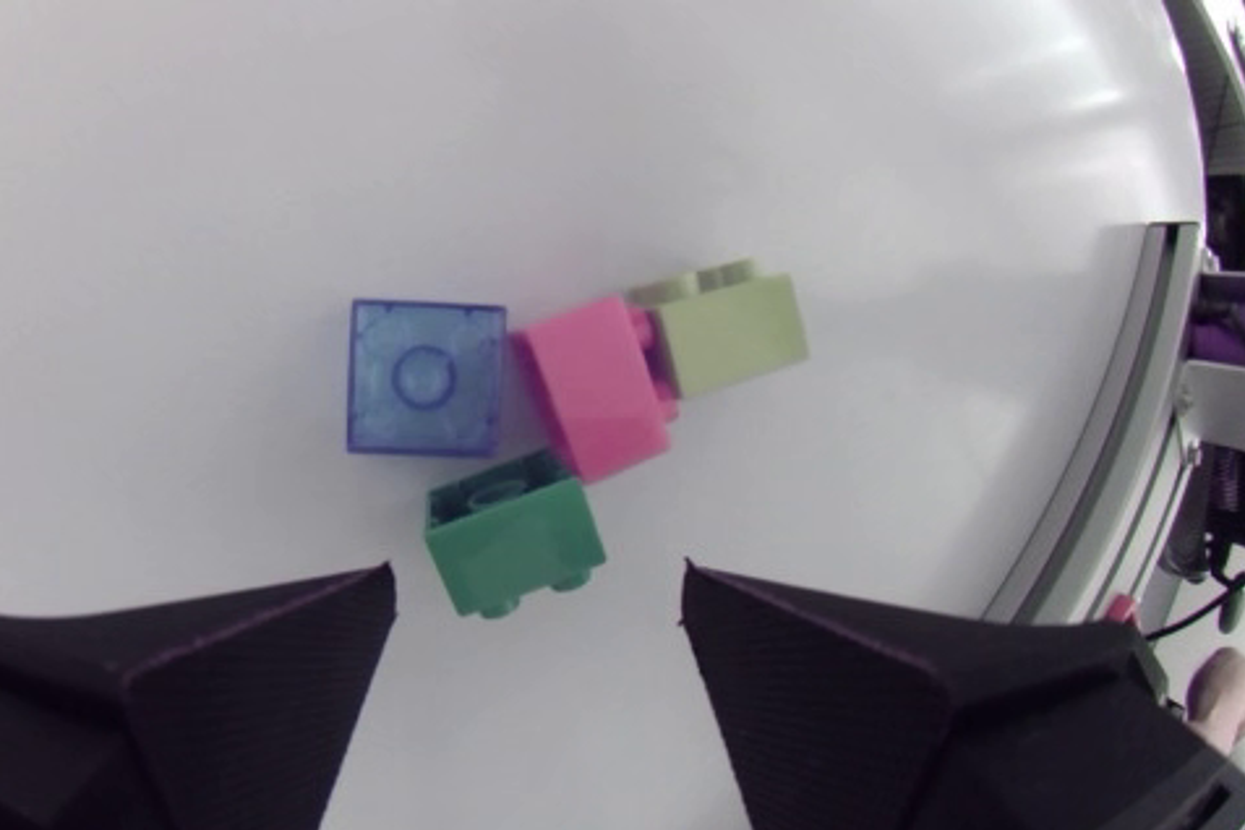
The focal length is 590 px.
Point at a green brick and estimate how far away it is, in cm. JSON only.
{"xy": [512, 536], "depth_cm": 11.1}
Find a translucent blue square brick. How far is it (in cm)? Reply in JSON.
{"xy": [424, 374], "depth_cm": 11.6}
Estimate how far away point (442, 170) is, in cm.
12.7
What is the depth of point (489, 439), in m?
0.12
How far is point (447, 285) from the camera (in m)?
0.13
